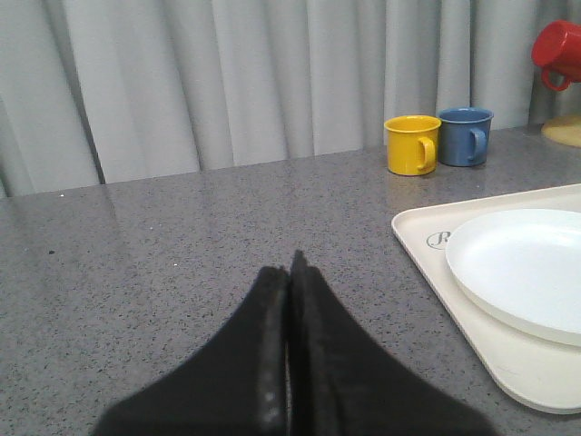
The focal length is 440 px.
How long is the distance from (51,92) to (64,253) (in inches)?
10.60

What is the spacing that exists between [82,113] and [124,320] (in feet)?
1.35

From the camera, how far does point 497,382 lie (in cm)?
29.2

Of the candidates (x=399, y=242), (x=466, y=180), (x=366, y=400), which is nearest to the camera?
(x=366, y=400)

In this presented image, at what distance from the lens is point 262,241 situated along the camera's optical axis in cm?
50.4

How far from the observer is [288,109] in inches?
28.69

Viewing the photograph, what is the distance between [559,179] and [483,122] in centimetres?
11.9

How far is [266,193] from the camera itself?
0.62 m

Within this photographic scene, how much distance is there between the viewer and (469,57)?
73.1 cm

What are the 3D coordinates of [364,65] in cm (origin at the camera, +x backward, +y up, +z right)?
(-71.5, 21.1, 11.7)

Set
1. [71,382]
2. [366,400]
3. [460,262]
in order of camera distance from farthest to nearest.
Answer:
[460,262], [71,382], [366,400]

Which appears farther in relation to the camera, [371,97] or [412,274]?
[371,97]

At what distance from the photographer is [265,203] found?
0.60m

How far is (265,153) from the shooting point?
74.0 centimetres

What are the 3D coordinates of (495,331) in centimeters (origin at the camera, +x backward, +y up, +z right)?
(-34.1, -10.1, 15.5)

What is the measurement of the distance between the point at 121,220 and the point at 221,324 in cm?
28.0

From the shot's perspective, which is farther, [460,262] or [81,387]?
[460,262]

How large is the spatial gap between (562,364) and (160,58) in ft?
1.98

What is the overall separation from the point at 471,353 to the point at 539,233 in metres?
0.19

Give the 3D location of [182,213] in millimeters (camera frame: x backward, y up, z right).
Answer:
(-592, -21, -145)

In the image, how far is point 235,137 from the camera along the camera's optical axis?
72.2 cm

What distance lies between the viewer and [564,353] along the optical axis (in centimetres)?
31.4

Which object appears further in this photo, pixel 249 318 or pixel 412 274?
pixel 412 274
